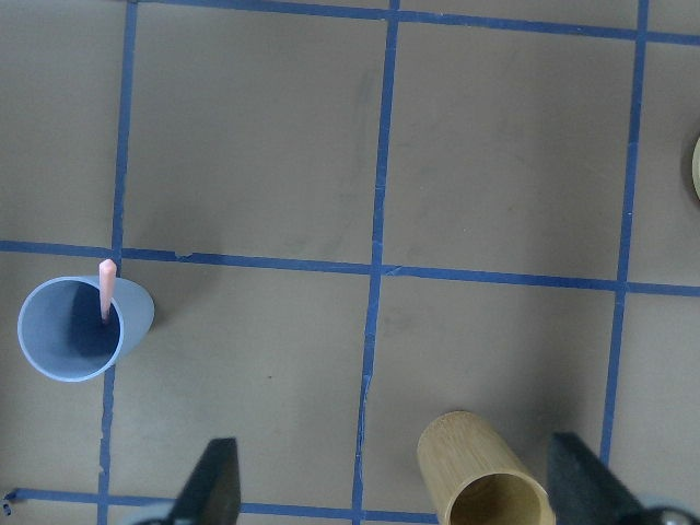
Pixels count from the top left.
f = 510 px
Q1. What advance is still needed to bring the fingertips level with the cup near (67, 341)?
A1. About 25.9 cm, forward only.

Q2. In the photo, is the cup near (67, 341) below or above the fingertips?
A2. In the photo, the cup near (67, 341) is above the fingertips.

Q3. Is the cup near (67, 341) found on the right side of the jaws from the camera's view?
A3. No

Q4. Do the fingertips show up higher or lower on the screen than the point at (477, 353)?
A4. In the photo, the fingertips appear lower than the point at (477, 353).

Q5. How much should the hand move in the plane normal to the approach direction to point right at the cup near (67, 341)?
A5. Move 25.0 cm to the left and 3.7 cm down.

